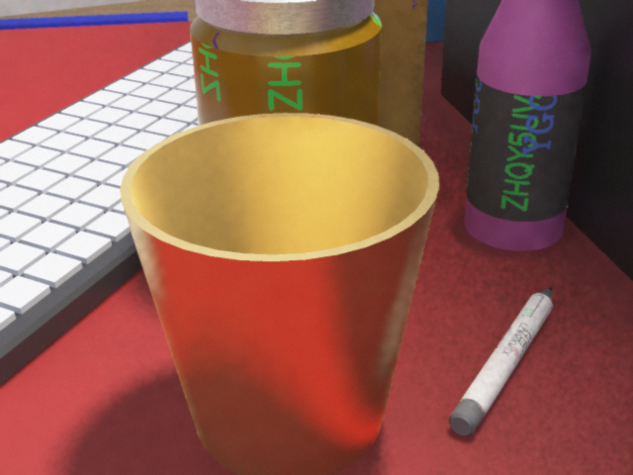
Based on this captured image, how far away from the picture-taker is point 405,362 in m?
0.320

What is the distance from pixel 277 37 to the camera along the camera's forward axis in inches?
11.87

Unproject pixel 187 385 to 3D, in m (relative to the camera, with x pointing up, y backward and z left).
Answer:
(-0.045, -0.264, 0.039)

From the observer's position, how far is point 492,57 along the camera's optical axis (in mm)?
350

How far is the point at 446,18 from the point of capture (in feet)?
1.691

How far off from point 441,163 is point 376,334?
23.2 centimetres

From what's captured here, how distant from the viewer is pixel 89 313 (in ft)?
1.144

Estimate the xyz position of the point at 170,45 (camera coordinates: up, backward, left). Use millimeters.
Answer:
(139, -628, 106)

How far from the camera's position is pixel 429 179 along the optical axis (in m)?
0.247

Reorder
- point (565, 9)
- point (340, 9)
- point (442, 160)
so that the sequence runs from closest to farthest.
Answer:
point (340, 9) < point (565, 9) < point (442, 160)

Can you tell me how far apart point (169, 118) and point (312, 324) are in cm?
27.4

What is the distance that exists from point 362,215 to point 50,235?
0.493 feet

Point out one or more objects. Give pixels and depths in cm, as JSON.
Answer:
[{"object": "pen", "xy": [500, 364], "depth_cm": 30.4}]

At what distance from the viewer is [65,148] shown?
0.441 metres

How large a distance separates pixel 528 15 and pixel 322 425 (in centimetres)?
18.3

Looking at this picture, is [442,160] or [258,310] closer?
[258,310]

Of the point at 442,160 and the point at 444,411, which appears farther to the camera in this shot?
the point at 442,160

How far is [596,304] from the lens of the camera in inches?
13.76
